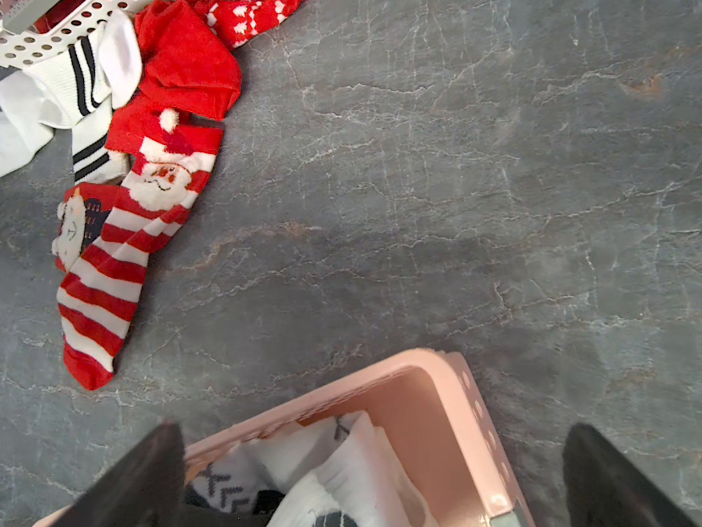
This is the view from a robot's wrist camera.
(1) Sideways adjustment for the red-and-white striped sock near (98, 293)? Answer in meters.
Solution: Left by 0.225 m
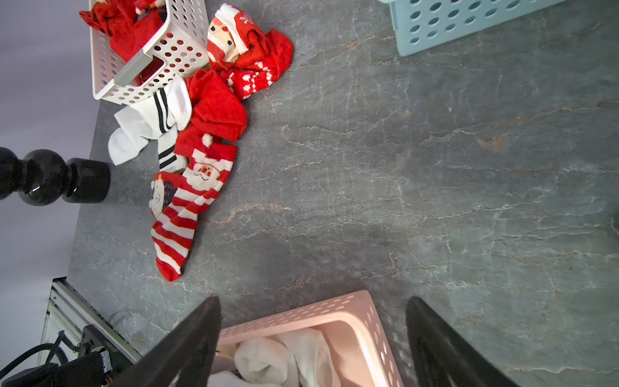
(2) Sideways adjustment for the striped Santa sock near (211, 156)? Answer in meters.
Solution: Left by 0.151 m
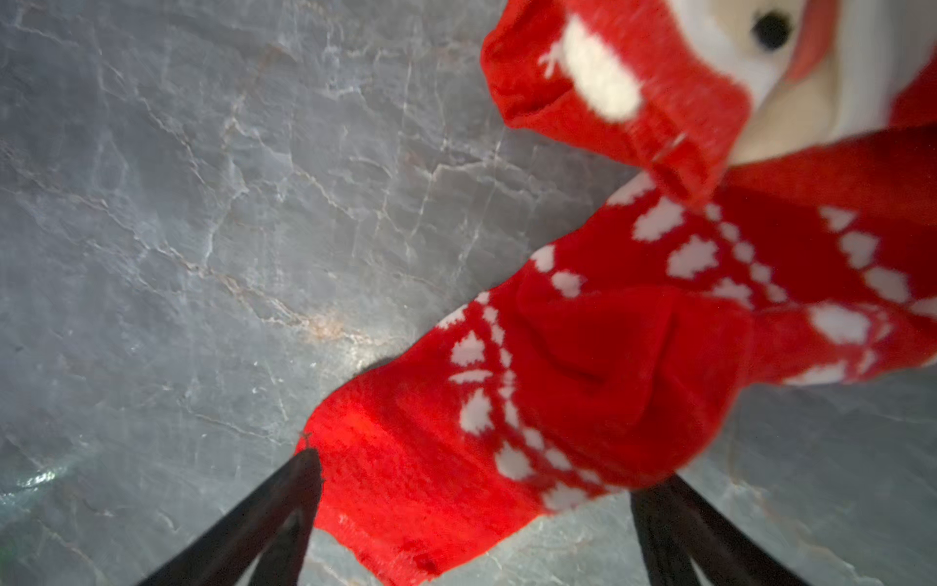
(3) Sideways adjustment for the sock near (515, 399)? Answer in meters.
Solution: Right by 0.013 m
